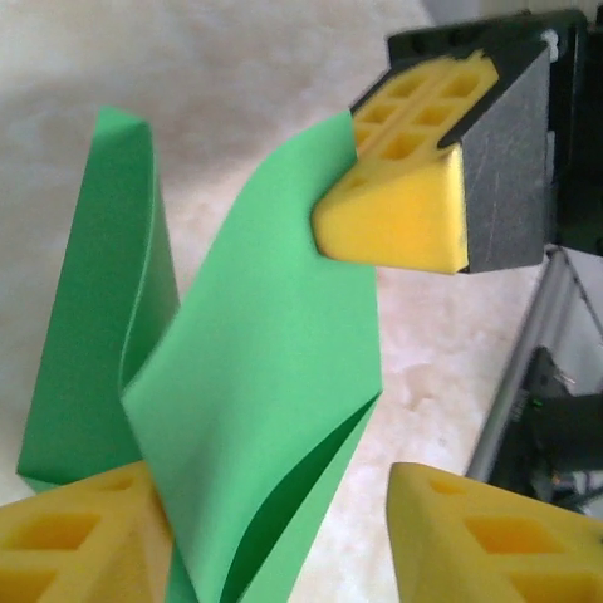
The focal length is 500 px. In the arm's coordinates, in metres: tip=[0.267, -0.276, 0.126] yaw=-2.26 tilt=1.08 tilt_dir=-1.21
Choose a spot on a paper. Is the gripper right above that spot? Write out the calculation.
Paper: pixel (249, 402)
Spot straight below the gripper: (229, 489)
Error right in the image ≈ 0.003 m
Error up in the image ≈ 0.020 m
Image right, in the arm's axes = (cos(yaw), sin(yaw)) = (cos(-2.26), sin(-2.26)) = (-0.636, -0.772)
Image up, in the arm's axes = (-sin(yaw), cos(yaw)) = (0.772, -0.636)
Move = error right × image right + error up × image up = 0.003 × (-0.636, -0.772) + 0.020 × (0.772, -0.636) = (0.014, -0.015) m
Goal = tip + move = (0.267, -0.276) + (0.014, -0.015) = (0.281, -0.291) m
Distance to move = √(0.014² + (-0.015)²) = 0.021 m
Lined up (within 0.02 m)? 0.021 ≥ 0.02, so no
